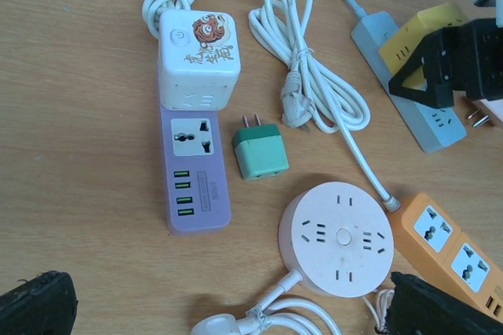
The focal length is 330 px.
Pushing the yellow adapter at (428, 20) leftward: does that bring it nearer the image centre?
yes

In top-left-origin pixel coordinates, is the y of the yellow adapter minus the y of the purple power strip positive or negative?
negative

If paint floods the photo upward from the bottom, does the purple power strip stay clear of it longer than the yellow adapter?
no

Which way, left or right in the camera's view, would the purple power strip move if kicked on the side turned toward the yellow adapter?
left

